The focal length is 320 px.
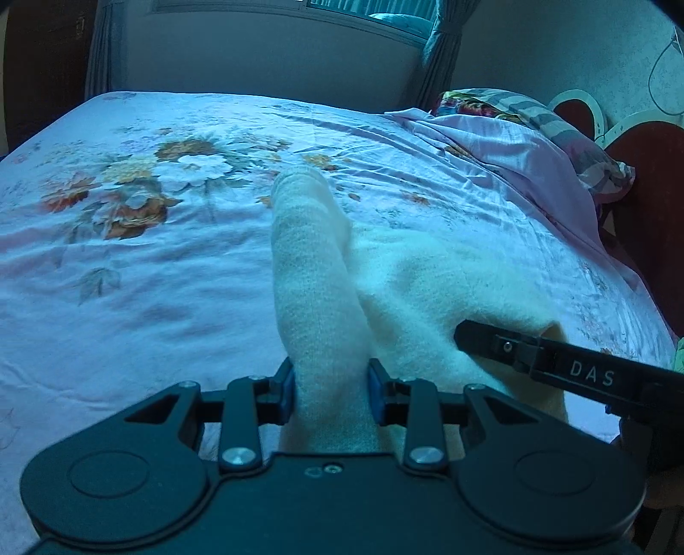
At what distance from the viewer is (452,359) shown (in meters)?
0.168

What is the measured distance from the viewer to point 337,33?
4.491ft

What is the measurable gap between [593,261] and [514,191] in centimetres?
31.7

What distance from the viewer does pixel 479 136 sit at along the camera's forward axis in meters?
0.805

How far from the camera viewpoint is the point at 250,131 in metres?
0.665

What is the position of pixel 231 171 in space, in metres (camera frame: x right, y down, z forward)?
(-0.171, -0.196, 0.488)

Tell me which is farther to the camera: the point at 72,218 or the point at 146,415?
the point at 72,218

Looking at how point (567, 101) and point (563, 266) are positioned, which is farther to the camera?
point (567, 101)

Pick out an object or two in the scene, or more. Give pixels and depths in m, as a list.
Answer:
- bed sheet (149, 278): 0.296 m
- striped pillow (559, 131): 0.747 m

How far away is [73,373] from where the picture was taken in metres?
0.199

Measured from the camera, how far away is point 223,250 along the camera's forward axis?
0.352m

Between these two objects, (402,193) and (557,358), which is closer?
(557,358)

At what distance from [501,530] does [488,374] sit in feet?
0.468

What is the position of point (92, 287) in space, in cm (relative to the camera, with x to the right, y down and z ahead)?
(-25.6, -0.2, 26.7)

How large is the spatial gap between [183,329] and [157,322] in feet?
0.093

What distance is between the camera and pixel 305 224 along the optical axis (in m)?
0.174

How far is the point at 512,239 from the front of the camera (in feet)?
1.869

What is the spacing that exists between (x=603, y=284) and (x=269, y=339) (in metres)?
0.829
